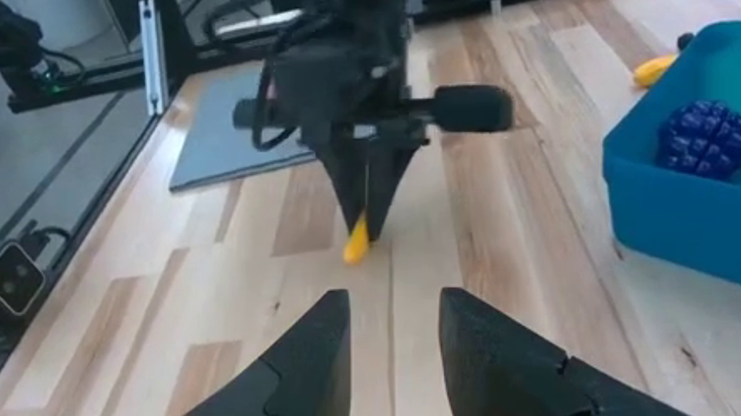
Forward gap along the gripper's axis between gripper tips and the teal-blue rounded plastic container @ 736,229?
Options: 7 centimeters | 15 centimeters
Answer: 15 centimeters
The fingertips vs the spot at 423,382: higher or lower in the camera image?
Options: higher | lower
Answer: higher
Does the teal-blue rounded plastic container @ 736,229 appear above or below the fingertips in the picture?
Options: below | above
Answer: above
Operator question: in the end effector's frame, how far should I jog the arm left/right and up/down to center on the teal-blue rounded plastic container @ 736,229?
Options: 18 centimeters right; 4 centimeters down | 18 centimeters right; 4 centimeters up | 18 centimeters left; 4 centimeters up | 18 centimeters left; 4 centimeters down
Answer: 18 centimeters right; 4 centimeters down
